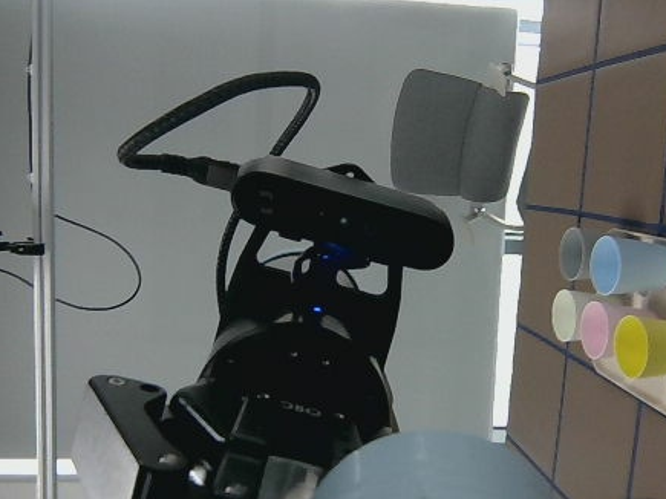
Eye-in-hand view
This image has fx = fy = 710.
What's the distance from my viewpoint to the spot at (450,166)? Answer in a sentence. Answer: The distance between the lens and the spot at (450,166) is 250.2 centimetres.
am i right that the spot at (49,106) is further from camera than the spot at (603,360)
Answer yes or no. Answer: yes
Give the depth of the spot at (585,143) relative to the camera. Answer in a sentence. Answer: The camera sees the spot at (585,143) at a depth of 117.1 centimetres.
